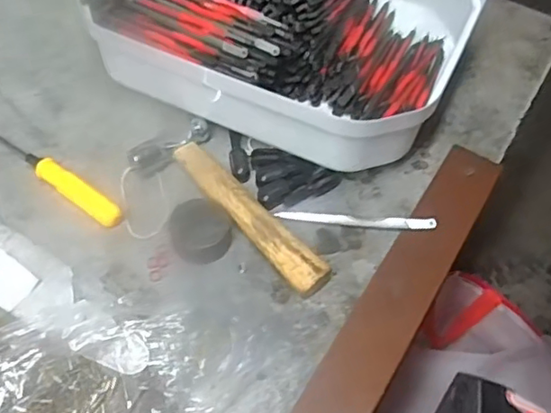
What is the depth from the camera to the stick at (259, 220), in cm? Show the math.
Edges: (175, 151), (321, 286)
Physical span across the view ≈ 13.1 cm
Span in the image = sqrt((321 - 175)^2 + (286 - 151)^2) = 199 px
Focal length ≈ 600 px
Depth = focal length * physical span / span in the image = 600 * 13.1 / 199 = 39.5 cm
